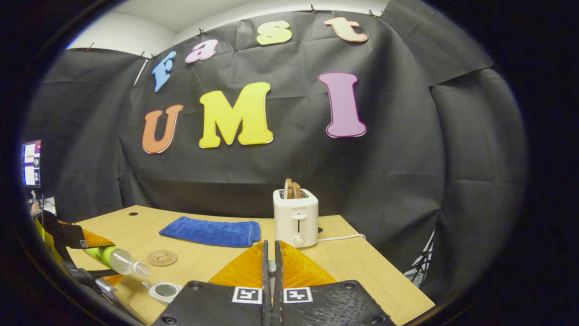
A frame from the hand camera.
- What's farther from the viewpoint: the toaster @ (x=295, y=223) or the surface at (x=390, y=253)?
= surface at (x=390, y=253)
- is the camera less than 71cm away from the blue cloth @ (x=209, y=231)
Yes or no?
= Yes
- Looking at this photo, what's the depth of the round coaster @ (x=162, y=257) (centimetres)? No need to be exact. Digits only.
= 29
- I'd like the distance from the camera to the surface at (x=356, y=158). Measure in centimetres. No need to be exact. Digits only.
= 60
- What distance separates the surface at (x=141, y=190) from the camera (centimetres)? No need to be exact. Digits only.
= 72
